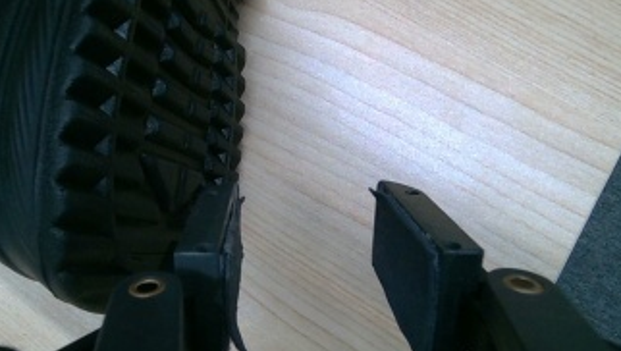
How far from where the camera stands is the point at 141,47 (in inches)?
4.05

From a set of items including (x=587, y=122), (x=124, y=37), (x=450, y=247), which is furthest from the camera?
(x=587, y=122)

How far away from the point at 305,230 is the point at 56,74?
0.341 ft

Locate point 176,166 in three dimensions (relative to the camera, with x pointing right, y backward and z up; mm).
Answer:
(-39, -119, 3)

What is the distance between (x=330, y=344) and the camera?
15.4 centimetres

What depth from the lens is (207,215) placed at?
3.29 inches

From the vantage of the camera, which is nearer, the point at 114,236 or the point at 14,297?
the point at 114,236

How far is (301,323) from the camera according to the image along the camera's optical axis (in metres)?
0.155

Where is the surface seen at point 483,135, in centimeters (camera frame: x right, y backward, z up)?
(6.8, -17.3, 1.6)

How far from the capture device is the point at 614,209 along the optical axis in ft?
2.652

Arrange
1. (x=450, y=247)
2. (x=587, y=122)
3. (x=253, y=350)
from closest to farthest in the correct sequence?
(x=450, y=247) < (x=253, y=350) < (x=587, y=122)

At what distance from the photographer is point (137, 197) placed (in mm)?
106

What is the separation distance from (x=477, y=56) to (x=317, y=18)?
2.71 inches

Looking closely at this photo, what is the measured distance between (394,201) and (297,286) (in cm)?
7.8

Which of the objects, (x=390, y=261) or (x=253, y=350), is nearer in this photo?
(x=390, y=261)

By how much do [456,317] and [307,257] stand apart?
3.60 inches

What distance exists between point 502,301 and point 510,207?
11.3cm

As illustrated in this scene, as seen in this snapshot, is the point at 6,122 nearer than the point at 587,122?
Yes

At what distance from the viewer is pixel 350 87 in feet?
0.581

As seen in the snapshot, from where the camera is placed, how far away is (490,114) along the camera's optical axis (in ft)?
0.575

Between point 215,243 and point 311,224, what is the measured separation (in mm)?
94

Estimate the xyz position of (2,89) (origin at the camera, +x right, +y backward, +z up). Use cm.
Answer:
(-6.9, -8.8, 1.9)

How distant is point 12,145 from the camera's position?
85mm
